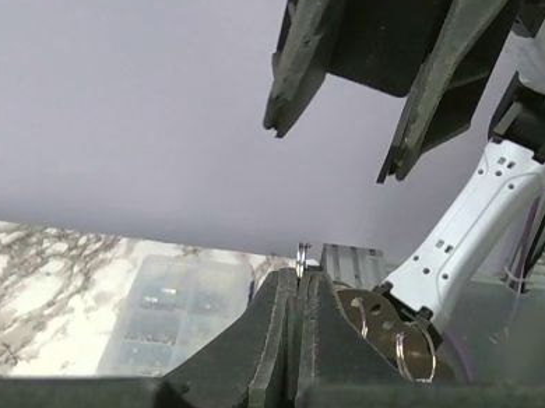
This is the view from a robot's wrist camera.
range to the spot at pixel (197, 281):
0.706 meters.
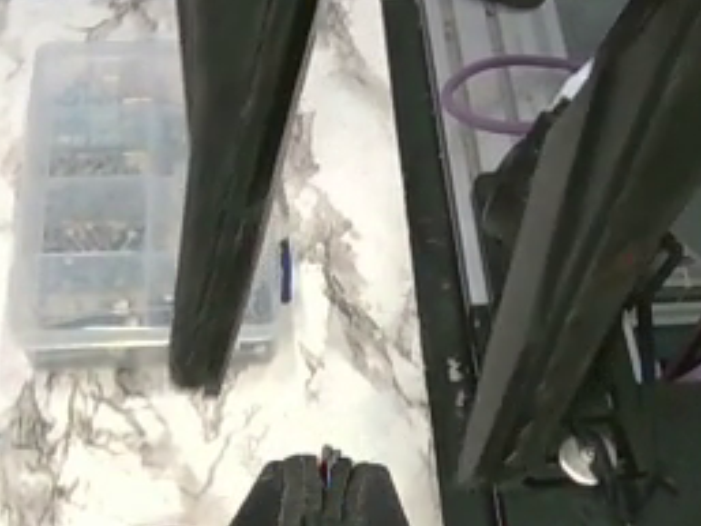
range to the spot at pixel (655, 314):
0.597 meters.
